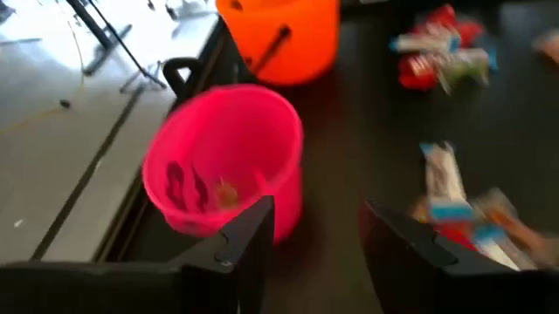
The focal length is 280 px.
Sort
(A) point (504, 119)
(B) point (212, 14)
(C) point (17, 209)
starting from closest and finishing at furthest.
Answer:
(A) point (504, 119) < (C) point (17, 209) < (B) point (212, 14)

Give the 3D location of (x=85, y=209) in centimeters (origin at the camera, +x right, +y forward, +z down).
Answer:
(-107.4, 152.8, 27.3)

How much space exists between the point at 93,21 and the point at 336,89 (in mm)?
2890

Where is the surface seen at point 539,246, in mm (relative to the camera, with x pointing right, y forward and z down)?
(222, 242, 75)

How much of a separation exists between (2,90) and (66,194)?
1.777 metres

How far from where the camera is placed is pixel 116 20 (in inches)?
113.49

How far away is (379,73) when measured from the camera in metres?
0.424

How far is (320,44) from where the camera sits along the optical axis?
38.6 cm

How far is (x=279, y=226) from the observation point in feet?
0.904

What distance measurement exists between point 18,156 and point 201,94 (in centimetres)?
222.2

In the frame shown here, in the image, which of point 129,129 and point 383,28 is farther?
point 129,129

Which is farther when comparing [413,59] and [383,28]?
[383,28]

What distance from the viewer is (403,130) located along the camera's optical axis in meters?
0.356

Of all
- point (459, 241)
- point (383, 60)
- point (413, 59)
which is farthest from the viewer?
point (383, 60)

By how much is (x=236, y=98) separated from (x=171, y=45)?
2455mm

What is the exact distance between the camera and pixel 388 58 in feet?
1.438

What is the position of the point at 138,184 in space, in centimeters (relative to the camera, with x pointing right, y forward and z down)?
(-19.1, 37.5, 3.3)

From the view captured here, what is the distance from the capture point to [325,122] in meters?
0.391

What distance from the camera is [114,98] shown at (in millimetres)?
2095

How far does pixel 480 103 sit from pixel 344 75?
0.186 m

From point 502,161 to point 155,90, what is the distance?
2157 mm

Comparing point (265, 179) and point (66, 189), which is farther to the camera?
point (66, 189)

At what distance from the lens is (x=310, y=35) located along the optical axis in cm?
36.2
